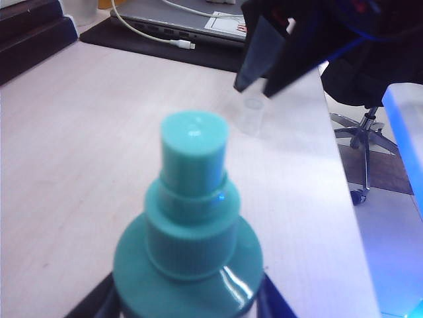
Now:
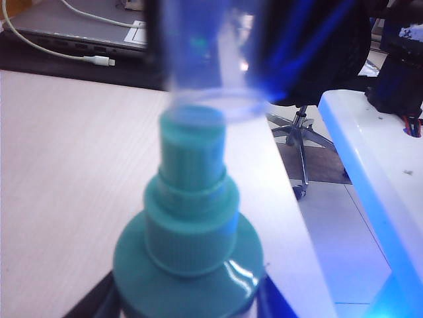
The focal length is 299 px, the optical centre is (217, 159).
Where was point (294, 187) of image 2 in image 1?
[353, 191]
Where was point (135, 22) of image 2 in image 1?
[215, 12]
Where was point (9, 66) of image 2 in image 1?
[113, 44]
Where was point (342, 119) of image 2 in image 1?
[404, 111]
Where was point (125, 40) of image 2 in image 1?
[205, 27]
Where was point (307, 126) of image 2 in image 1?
[375, 130]
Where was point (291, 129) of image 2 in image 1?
[358, 131]
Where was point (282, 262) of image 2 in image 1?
[319, 211]
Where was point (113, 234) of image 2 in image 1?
hidden
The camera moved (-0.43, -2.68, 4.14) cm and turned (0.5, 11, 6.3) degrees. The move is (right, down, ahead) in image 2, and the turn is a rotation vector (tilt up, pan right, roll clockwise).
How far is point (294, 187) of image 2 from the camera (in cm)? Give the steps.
Same point in image 1: (353, 191)
Lens distortion: small
Without the rotation = (353, 191) rotated by (-0.5, -11, -6.3) degrees = (291, 180)
Parallax in y = 180 − 187 = -7 px, too small to triangulate
Depth by eye ≈ 129.2 cm
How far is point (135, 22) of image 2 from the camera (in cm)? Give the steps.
Same point in image 1: (215, 12)
Lens distortion: small
Without the rotation = (215, 12) rotated by (-0.5, -11, -6.3) degrees = (141, 16)
Parallax in x = 141 − 135 = 6 px, too small to triangulate
Depth by eye ≈ 39.8 cm
